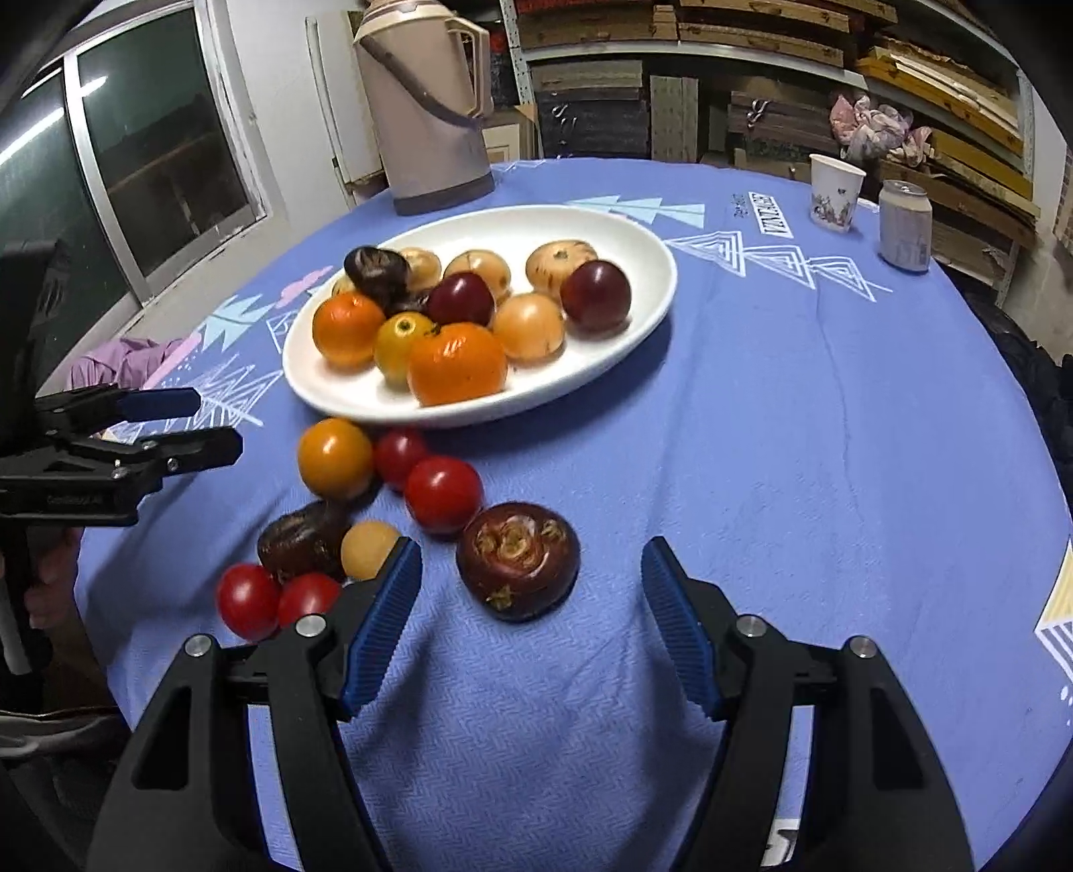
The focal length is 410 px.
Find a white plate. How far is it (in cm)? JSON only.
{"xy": [512, 231], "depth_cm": 32.2}
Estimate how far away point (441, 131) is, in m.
0.42
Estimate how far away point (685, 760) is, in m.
0.09
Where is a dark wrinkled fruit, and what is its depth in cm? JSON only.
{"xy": [520, 552], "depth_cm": 13.1}
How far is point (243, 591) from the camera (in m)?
0.13
